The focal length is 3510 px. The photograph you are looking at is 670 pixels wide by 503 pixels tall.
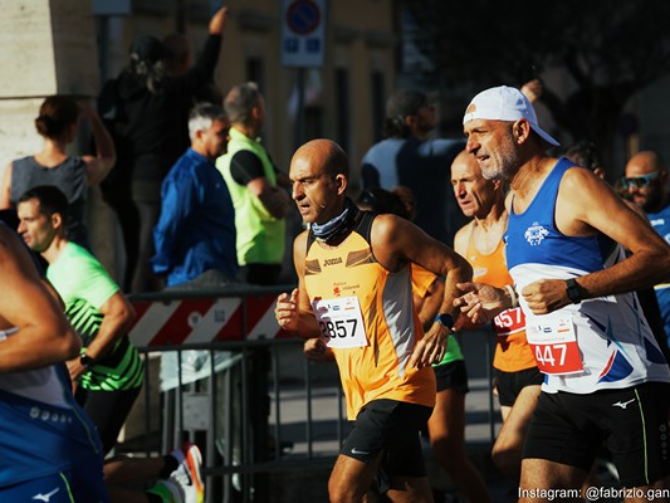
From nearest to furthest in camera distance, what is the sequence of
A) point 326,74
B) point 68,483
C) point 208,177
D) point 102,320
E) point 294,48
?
1. point 68,483
2. point 102,320
3. point 208,177
4. point 294,48
5. point 326,74

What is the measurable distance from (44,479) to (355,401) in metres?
3.94

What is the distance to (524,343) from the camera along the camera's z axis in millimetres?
16894

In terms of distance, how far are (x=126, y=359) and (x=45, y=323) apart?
6.84m

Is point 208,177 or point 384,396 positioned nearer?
point 384,396

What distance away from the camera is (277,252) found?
22.5 metres

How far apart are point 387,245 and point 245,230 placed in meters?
7.77

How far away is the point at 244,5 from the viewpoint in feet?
202

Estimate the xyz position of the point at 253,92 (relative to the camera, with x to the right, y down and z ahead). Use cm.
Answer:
(-51, -99, 2186)

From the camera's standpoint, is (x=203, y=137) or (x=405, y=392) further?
(x=203, y=137)

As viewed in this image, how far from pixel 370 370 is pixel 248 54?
157ft

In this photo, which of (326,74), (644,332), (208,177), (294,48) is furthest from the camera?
(326,74)

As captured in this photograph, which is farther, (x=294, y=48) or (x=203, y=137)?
(x=294, y=48)

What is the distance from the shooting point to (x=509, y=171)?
517 inches

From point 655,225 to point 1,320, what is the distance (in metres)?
9.71

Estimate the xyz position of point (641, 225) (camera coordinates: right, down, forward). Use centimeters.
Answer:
(108, -9, 1242)

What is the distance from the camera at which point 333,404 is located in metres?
24.6

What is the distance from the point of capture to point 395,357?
14.5m

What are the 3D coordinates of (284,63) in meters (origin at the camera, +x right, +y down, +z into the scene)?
(-0.38, -1.43, 26.78)

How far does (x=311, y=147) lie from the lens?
1468 centimetres

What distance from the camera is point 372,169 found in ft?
73.2

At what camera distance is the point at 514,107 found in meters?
13.2

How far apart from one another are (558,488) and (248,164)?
352 inches
